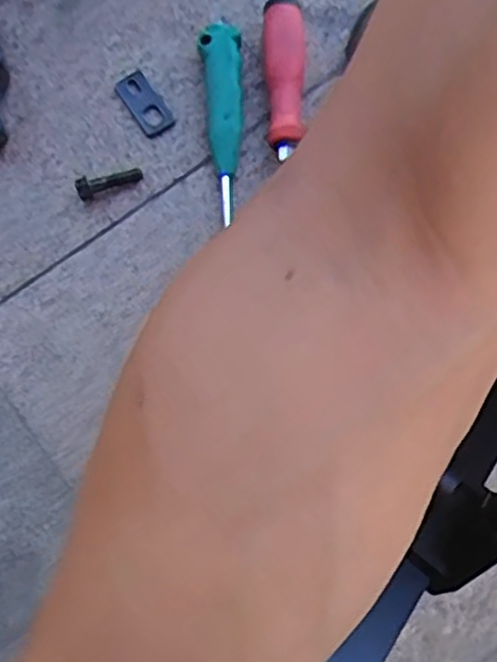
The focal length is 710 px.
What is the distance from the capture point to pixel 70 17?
565 millimetres

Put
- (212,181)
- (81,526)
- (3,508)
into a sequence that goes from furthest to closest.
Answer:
(212,181)
(3,508)
(81,526)

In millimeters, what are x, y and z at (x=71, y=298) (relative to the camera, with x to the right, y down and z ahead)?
(-129, -23, 519)

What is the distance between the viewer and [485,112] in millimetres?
153

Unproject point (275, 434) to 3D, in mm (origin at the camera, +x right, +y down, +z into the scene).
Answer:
(7, 26, 176)

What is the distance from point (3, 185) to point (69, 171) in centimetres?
4.9

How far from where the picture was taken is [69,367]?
0.509 metres

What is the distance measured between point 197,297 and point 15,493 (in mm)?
357

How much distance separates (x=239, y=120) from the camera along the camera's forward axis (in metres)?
0.529

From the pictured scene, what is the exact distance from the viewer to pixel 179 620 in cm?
17.3

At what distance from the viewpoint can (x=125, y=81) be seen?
0.555m

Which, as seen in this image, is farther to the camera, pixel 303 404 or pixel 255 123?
pixel 255 123

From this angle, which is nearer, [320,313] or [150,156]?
[320,313]

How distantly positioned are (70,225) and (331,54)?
24.0 centimetres

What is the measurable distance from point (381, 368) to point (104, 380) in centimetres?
36.2

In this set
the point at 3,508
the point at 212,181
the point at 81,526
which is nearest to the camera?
the point at 81,526

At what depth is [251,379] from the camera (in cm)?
17.8

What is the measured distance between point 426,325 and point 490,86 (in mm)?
55

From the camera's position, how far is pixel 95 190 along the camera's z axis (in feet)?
1.749

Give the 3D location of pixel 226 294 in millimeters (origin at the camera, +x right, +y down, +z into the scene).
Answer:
(-6, -9, 186)

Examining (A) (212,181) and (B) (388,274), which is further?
(A) (212,181)

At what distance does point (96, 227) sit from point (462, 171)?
0.408 meters

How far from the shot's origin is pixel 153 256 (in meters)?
0.528
